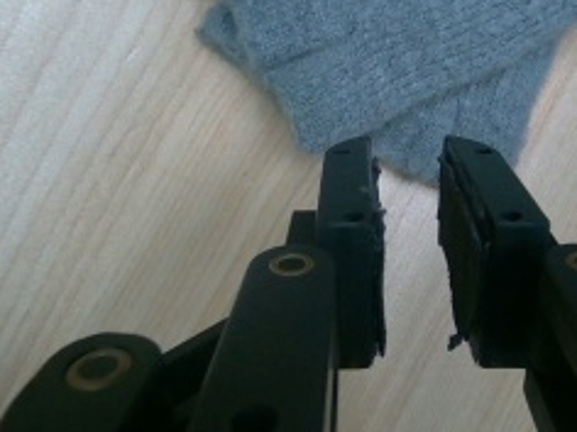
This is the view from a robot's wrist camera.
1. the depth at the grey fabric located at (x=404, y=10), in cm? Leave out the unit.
13.5
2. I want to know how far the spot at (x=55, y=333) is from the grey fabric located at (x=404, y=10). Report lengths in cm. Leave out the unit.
12.0
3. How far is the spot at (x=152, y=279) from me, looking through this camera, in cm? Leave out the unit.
14.2
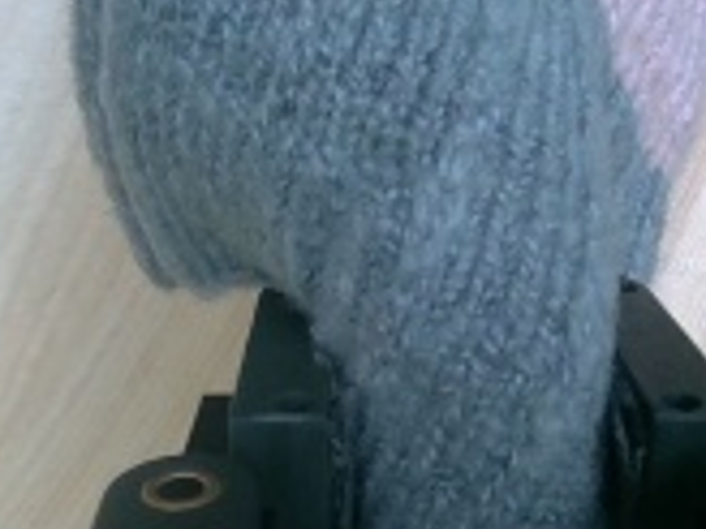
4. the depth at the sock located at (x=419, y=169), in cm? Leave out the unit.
8.3
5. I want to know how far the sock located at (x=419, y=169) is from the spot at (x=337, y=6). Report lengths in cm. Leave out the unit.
1.6
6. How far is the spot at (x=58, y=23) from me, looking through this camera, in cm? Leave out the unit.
17.3
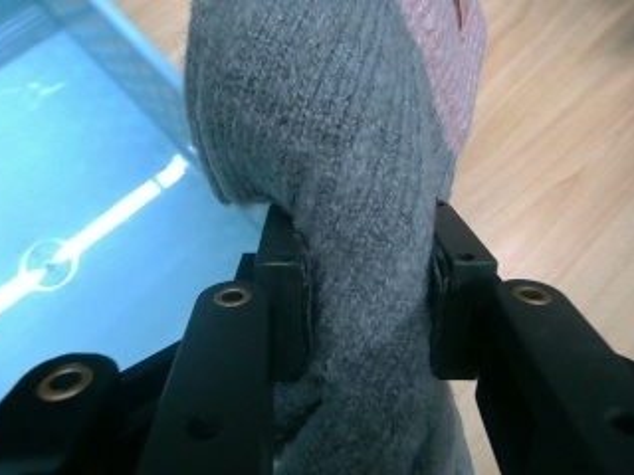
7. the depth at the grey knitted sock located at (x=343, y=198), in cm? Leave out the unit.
8.2
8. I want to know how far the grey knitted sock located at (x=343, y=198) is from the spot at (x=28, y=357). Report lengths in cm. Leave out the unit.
22.4
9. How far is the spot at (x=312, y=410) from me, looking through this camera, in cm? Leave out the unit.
8.8
